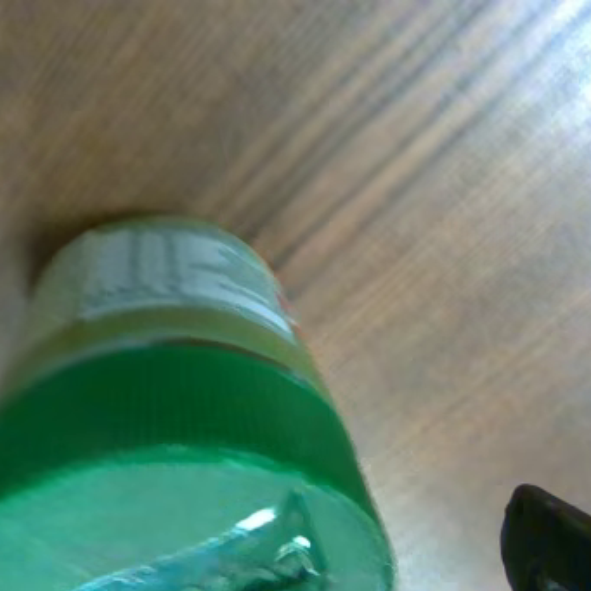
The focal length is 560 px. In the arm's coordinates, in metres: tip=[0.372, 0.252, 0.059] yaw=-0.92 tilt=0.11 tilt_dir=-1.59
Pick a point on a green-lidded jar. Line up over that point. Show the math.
Green-lidded jar: pixel (167, 503)
Where the gripper would land: (212, 516)
Error right in the image ≈ -0.007 m
Error up in the image ≈ 0.022 m
Image right, in the arm's axes = (cos(yaw), sin(yaw)) = (cos(-0.92), sin(-0.92)) = (0.606, -0.796)
Image up, in the arm's axes = (-sin(yaw), cos(yaw)) = (0.796, 0.606)
Move = error right · image right + error up · image up = -0.007 · (0.606, -0.796) + 0.022 · (0.796, 0.606) = (0.013, 0.019) m
New position = tip + move = (0.372, 0.252) + (0.013, 0.019) = (0.385, 0.271) m
Length of the move = √(0.013² + 0.019²) = 0.023 m
Lined up before moving (within 0.02 m)? 0.023 ≥ 0.02, so no
